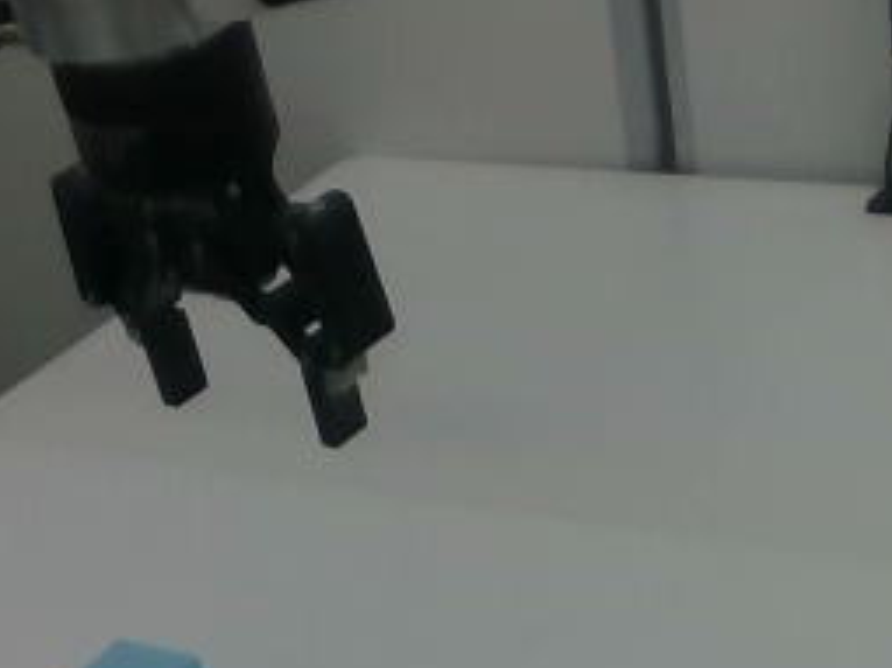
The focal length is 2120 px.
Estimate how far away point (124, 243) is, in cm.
87.3
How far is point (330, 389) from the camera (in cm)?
83.0
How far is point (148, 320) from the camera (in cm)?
87.3
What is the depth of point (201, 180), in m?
0.779
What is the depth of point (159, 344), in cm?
87.9
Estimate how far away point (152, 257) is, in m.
0.826
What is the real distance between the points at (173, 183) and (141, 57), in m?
0.046
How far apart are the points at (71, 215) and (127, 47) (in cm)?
12.8
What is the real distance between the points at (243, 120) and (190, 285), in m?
0.083
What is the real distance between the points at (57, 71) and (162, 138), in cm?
5.2
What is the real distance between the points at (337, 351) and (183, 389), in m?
0.121
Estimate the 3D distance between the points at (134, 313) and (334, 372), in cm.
10.3
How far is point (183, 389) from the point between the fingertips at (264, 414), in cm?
4.3
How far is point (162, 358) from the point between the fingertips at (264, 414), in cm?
5.0
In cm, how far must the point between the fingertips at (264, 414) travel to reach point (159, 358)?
5.0
